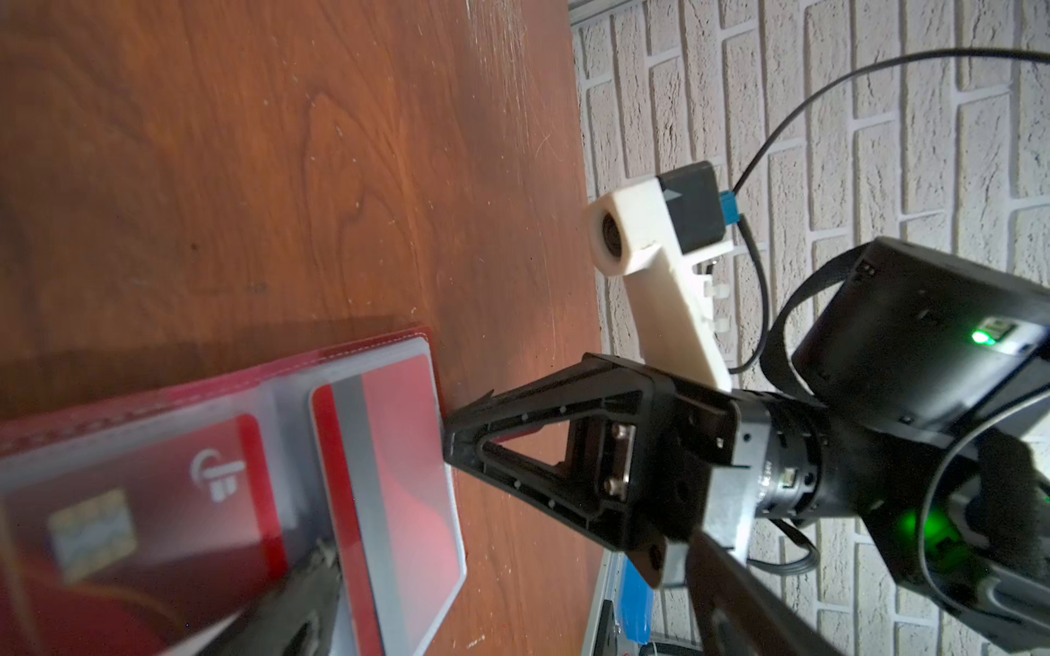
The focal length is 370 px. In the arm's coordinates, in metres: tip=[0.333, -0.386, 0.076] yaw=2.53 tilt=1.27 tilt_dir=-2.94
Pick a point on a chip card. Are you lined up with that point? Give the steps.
Chip card: pixel (143, 511)
Spot straight below the gripper: (377, 541)
Offset right in the picture ≈ -0.057 m
Offset up in the picture ≈ 0.014 m
Picture right, in the arm's axes = (cos(yaw), sin(yaw)) = (cos(2.53), sin(2.53)) = (-0.819, 0.574)
Picture up, in the arm's axes = (-sin(yaw), cos(yaw)) = (-0.574, -0.819)
Move = offset right × picture right + offset up × picture up = -0.057 × (-0.819, 0.574) + 0.014 × (-0.574, -0.819) = (0.039, -0.044) m
Goal = tip + move = (0.333, -0.386) + (0.039, -0.044) = (0.372, -0.430) m
Length of the move = √(0.039² + (-0.044)²) = 0.059 m
Lined up (within 0.02 m)? 0.059 ≥ 0.02, so no
